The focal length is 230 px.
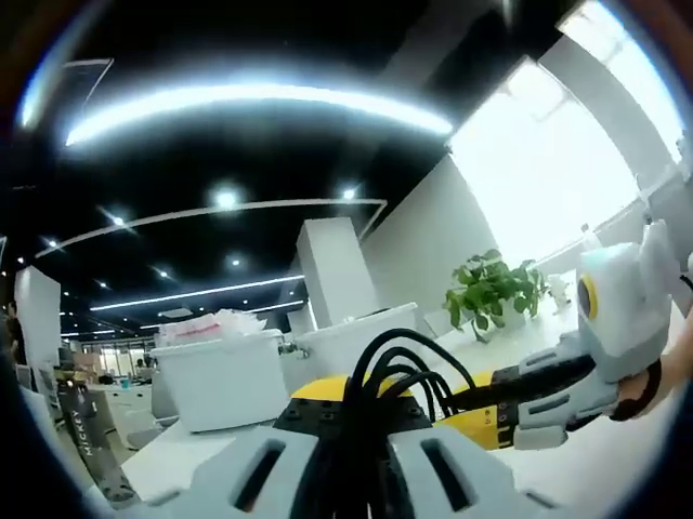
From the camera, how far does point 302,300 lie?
19.807ft

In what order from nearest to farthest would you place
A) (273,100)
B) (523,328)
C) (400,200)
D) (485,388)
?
(485,388) < (523,328) < (273,100) < (400,200)

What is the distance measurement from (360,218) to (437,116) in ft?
7.361

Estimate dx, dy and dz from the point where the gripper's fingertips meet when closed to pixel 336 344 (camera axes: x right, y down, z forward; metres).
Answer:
(-0.051, 0.186, 0.511)

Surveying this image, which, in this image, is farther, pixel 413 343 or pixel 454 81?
pixel 454 81

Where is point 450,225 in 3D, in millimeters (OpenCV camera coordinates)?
(1264, -495, 2786)

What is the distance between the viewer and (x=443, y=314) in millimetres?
1514

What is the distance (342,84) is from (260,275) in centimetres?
415.3

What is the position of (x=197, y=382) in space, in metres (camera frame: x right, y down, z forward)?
(-0.444, 0.337, 0.467)

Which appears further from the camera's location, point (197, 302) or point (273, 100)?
point (197, 302)

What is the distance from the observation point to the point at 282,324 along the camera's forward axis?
3543 mm

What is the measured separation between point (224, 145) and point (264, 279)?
3.487 meters

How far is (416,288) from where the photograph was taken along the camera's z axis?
352.8cm

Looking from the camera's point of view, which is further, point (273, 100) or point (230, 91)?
point (273, 100)

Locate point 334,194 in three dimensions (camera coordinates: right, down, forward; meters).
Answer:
(-0.297, -1.000, 3.197)

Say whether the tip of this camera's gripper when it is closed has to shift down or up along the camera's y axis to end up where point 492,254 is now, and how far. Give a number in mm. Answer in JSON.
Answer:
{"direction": "up", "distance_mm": 83}

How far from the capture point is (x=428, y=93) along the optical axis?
1895 mm

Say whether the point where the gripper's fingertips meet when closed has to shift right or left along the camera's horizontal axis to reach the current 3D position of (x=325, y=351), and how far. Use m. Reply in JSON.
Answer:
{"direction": "left", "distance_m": 0.082}

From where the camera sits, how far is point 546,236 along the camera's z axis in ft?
5.493

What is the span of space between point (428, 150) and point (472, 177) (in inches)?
30.40

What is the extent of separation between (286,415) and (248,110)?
2382 mm

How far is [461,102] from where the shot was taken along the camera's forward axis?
202.9 cm

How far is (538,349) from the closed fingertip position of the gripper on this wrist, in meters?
0.547

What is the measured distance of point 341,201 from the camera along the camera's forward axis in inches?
125.06

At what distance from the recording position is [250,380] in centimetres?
54.1

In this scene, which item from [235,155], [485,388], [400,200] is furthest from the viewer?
[400,200]

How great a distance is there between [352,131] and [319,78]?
2.618ft
